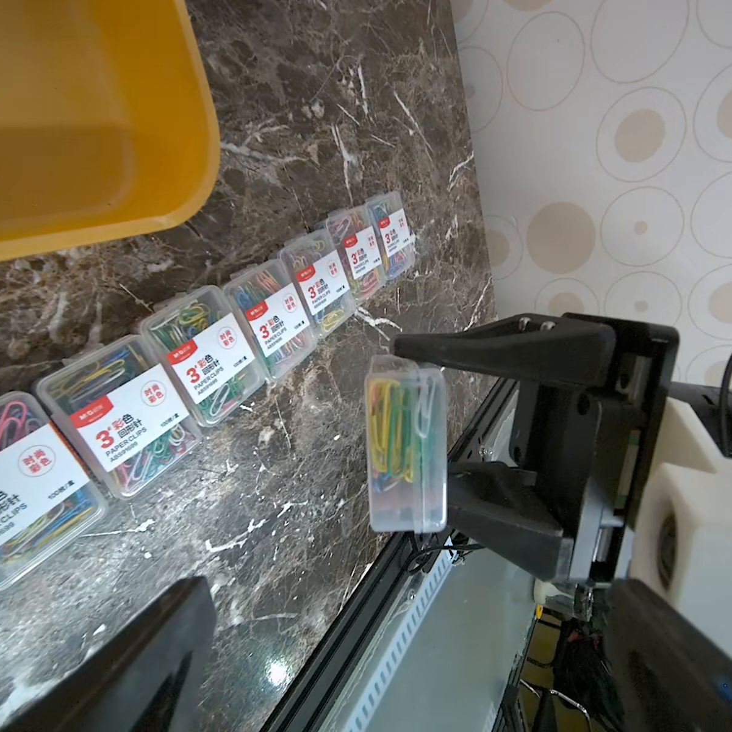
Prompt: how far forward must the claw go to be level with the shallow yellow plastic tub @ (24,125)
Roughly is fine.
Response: 16 cm

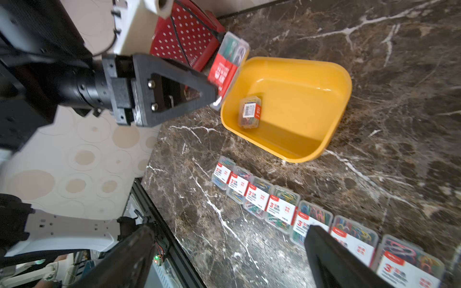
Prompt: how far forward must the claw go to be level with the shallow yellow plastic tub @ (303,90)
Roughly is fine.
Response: 29 cm

